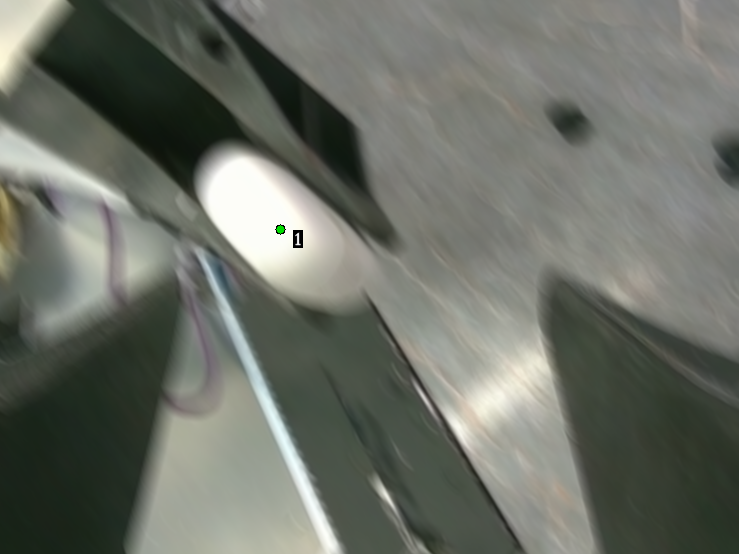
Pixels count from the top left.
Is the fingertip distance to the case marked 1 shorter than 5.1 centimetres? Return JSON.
{"estimate": true}
